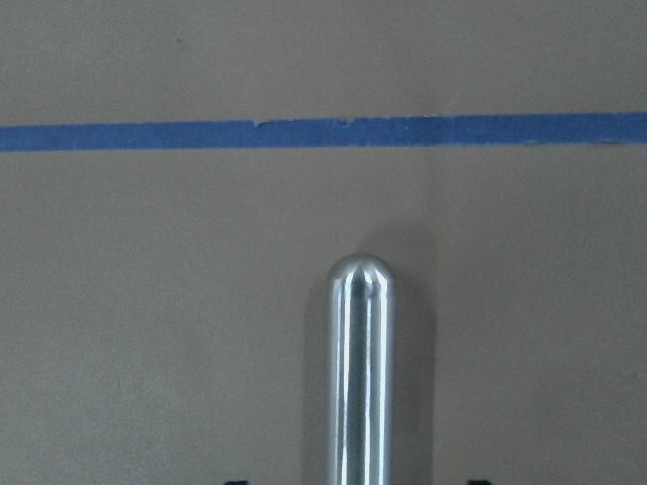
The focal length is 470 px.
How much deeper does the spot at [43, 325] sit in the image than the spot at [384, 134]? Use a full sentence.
The distance from the camera to the spot at [43, 325] minus the distance to the spot at [384, 134] comes out to 29 mm.
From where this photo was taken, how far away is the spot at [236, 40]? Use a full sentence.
The distance from the camera to the spot at [236, 40] is 169 mm.
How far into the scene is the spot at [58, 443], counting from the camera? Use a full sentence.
Judging by eye, the spot at [58, 443] is 193 mm from the camera.
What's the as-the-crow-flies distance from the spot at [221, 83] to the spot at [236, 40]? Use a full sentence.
In the real scene, the spot at [221, 83] and the spot at [236, 40] are separated by 16 mm, point to point.
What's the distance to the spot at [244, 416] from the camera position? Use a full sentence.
The spot at [244, 416] is at a depth of 177 mm.
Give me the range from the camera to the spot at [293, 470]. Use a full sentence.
The distance between the camera and the spot at [293, 470] comes out to 174 mm.
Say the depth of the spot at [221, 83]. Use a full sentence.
From the viewpoint of this photo, the spot at [221, 83] is 169 mm away.
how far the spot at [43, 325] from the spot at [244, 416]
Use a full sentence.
Between the spot at [43, 325] and the spot at [244, 416], the distance is 89 mm.
